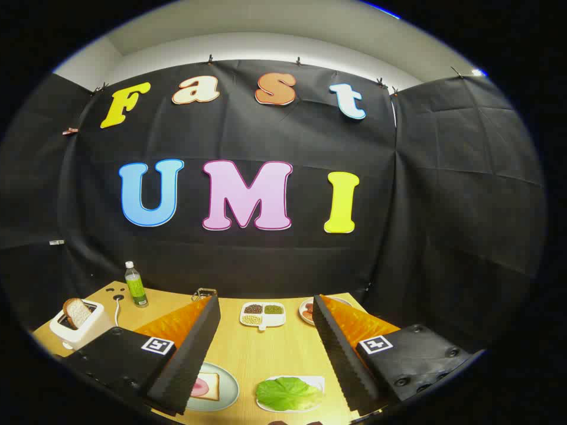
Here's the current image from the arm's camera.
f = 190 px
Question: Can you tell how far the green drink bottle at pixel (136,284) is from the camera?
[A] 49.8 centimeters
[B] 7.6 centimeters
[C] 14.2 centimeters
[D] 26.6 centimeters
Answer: [A]

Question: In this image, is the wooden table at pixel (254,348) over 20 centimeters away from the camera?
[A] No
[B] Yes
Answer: [B]

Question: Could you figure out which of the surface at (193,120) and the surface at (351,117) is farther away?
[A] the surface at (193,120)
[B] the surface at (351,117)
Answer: [B]

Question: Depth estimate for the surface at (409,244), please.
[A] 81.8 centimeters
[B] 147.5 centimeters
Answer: [A]

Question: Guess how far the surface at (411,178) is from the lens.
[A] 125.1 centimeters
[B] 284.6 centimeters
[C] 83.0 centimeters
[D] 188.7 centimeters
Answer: [C]

